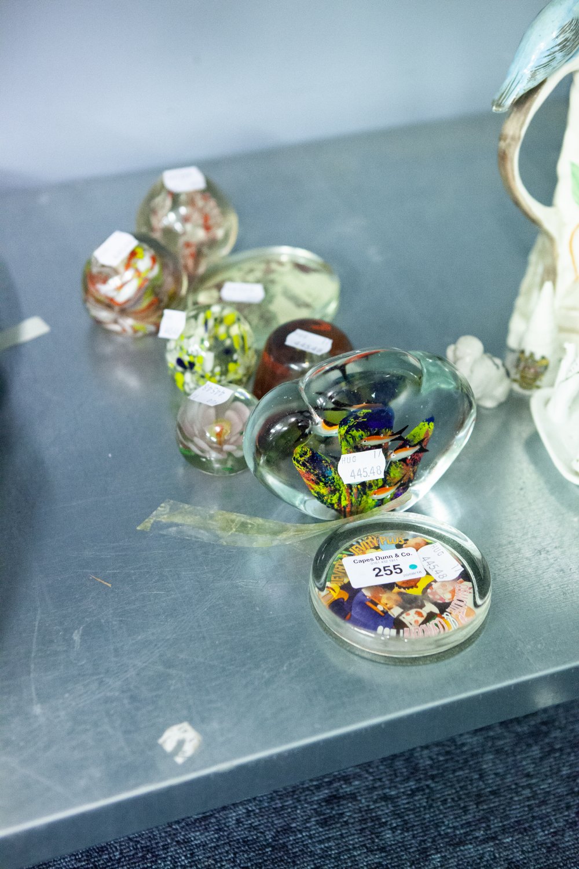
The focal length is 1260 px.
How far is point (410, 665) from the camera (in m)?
0.570
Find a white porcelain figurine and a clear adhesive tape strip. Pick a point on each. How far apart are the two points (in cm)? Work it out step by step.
White porcelain figurine: pixel (480, 370), depth: about 68.8 cm
Clear adhesive tape strip: pixel (246, 526), depth: about 63.5 cm
Difference in the image plane: about 15.0 cm
Depth difference = 68.8 - 63.5 = 5.3 cm
Straight-line distance = sqrt(difference in the image plane^2 + depth difference^2) = sqrt(15.0^2 + 5.3^2) = 15.9 cm
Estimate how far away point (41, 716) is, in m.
0.552
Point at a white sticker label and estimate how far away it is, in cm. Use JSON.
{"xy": [383, 568], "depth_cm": 59.8}
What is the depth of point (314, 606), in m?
0.593
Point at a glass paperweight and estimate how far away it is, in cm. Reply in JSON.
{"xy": [360, 431], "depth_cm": 60.0}
